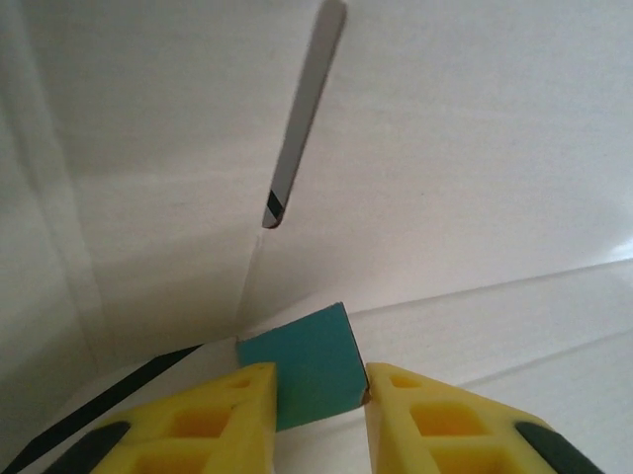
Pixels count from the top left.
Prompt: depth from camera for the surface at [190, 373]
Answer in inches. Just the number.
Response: 3.8

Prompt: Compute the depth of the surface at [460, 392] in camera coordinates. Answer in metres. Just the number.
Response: 0.075

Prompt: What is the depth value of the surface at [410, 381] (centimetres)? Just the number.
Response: 8.0

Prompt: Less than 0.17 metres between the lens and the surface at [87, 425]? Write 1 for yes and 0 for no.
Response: 1

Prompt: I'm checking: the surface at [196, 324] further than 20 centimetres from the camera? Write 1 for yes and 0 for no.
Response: 0

